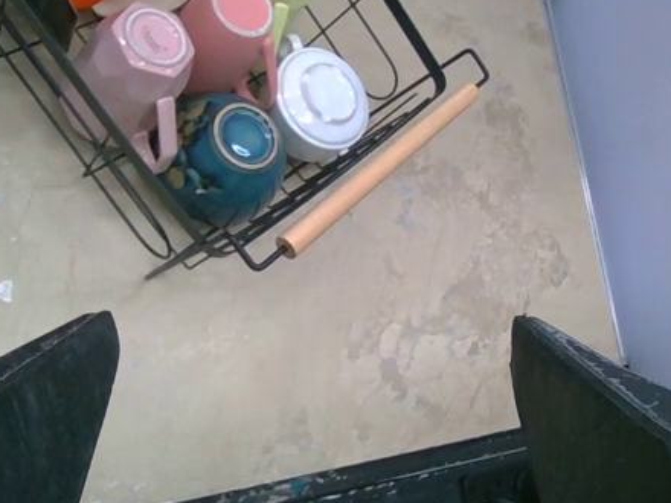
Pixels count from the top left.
To set a cup down right next to the teal bowl seen at x=224, y=174, which side of the image should it go on, right or left?

left

If this image were split down the middle into two tiles, which tile would lack the teal bowl seen at x=224, y=174, left or right?

right

